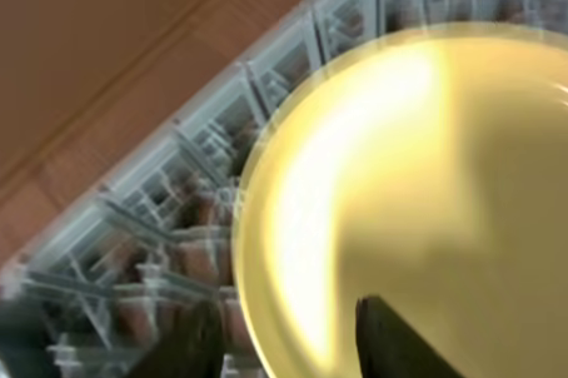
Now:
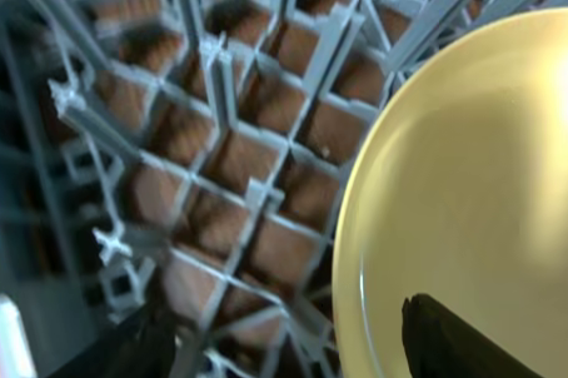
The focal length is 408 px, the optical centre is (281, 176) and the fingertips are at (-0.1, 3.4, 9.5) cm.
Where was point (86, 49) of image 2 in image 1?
[96, 291]
